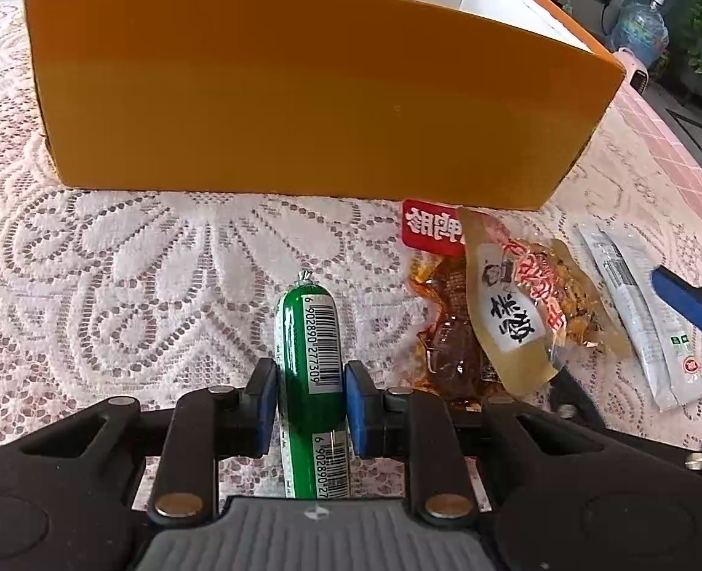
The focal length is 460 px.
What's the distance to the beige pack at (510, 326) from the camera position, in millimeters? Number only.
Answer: 199
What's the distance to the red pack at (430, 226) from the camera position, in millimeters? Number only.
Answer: 233
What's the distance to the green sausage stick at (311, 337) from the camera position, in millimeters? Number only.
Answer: 138
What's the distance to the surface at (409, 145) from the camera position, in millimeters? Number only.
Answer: 216
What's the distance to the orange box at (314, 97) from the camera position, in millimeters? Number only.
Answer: 184
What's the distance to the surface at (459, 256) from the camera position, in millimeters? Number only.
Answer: 226
